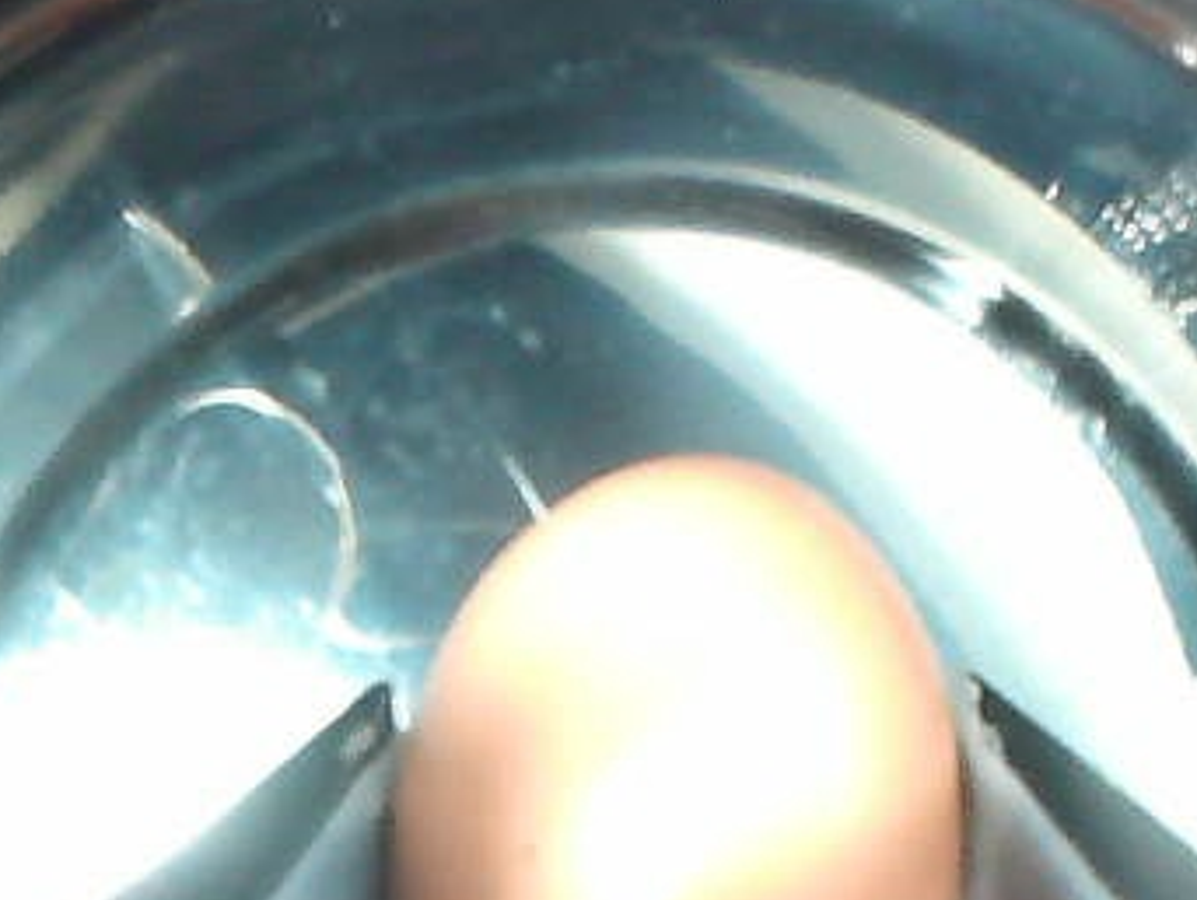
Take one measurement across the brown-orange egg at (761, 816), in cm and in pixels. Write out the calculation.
Physical size ≈ 4.4 cm
Opposite edges: (391, 884), (962, 780)
Size in pixels = √((962 − 391)² + (884 − 780)²) = 580 px
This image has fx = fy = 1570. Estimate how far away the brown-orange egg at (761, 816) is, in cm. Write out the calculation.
Distance from the camera = focal length × physical size / size in pixels = 1570 × 4.4 / 580 = 11.9 cm
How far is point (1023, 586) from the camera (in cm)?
18.3
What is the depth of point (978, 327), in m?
0.181
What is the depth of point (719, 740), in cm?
11.1
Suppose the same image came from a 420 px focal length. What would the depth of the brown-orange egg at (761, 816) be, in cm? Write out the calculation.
Distance from the camera = focal length × physical size / size in pixels = 420 × 4.4 / 580 = 3.2 cm
